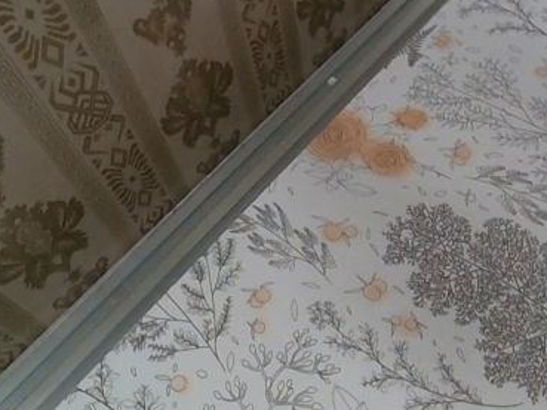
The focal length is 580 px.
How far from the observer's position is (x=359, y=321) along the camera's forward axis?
33.4cm

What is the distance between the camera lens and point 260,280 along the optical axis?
14.09 inches

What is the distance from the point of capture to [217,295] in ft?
1.170

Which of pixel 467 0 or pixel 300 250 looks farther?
pixel 467 0

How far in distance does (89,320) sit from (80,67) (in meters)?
0.149

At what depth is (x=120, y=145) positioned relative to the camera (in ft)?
1.260

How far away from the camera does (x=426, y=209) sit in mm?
367

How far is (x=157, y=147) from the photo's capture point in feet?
1.351

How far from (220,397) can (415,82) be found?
262 millimetres

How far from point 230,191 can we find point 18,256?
0.444 feet

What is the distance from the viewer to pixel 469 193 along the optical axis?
1.210 ft

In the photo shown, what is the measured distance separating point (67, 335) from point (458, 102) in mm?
306

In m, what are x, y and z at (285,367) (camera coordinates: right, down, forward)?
(0.007, 0.093, 0.326)

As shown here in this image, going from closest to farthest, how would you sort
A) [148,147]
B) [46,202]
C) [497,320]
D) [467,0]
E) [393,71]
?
[497,320]
[46,202]
[148,147]
[393,71]
[467,0]

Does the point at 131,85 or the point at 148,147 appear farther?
the point at 148,147

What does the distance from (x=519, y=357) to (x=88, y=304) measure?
0.878 ft

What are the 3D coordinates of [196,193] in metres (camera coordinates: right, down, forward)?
(-0.052, -0.008, 0.406)

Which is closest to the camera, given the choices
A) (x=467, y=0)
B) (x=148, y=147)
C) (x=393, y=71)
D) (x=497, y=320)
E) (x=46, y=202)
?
(x=497, y=320)

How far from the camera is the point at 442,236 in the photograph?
13.98 inches

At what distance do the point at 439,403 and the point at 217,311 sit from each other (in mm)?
140

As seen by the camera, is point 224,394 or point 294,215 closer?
point 224,394

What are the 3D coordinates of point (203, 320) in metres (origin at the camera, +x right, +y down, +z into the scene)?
(-0.041, 0.069, 0.349)

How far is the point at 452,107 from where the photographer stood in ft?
1.339
